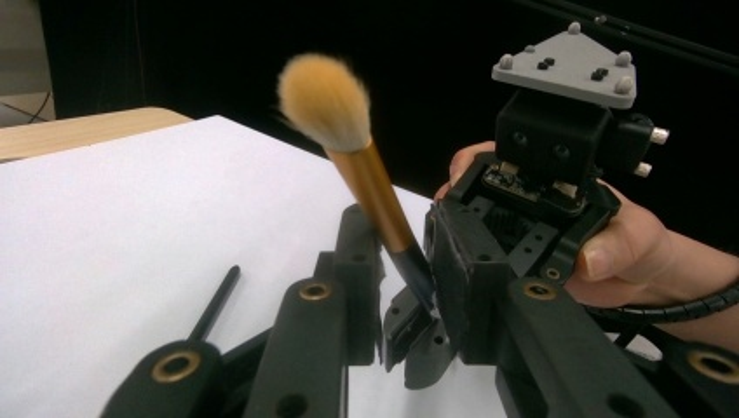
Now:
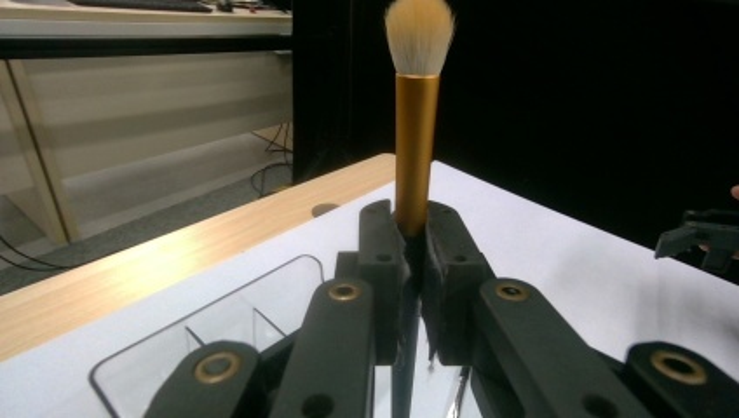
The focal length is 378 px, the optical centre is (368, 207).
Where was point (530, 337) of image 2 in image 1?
on the gripper
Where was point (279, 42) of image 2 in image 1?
out of view
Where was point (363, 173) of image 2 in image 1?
[107, 124]
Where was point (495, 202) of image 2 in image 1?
[283, 159]
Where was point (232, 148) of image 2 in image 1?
out of view
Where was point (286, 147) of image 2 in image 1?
hidden
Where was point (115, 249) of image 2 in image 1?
out of view
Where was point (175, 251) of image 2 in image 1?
out of view
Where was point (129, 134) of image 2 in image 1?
out of view
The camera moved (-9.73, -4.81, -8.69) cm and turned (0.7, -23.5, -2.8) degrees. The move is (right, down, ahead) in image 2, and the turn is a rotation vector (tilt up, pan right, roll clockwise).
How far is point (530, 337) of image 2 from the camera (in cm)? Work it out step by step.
Same point in image 1: it moves with the camera, so can't triangulate
Estimated depth ≈ 5.7 cm
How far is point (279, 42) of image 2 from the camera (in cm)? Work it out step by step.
Same point in image 1: out of view, so can't triangulate
Estimated depth ≈ 119.4 cm
